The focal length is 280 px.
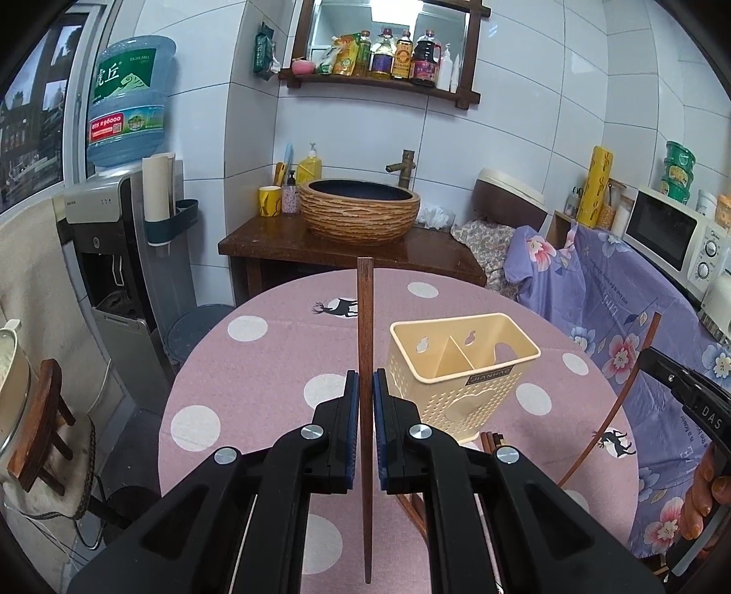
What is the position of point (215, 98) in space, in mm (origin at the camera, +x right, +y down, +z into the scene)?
(-426, -592, 542)

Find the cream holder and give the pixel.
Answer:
(462, 366)

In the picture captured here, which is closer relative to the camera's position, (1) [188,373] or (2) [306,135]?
(1) [188,373]

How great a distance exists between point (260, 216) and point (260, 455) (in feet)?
3.362

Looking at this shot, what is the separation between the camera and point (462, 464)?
0.204 ft

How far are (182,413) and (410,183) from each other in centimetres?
107.9

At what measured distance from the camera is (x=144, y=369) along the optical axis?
2.407ft

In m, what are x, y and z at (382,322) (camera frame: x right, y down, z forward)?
(0.029, 0.029, 0.507)

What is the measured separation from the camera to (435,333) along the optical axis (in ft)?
0.877

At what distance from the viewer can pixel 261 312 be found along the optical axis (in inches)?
19.13

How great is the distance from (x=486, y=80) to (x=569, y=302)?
36.01 inches

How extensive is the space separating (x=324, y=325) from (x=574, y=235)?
105.7 centimetres

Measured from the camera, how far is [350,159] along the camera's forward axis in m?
1.006

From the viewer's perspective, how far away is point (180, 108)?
21.30 inches

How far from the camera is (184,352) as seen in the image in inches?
27.25

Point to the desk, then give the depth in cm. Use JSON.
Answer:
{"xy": [274, 357], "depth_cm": 40.1}

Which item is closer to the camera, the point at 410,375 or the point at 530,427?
the point at 410,375

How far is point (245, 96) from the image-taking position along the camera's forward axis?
2.060 feet

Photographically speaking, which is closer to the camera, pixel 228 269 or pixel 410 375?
pixel 410 375
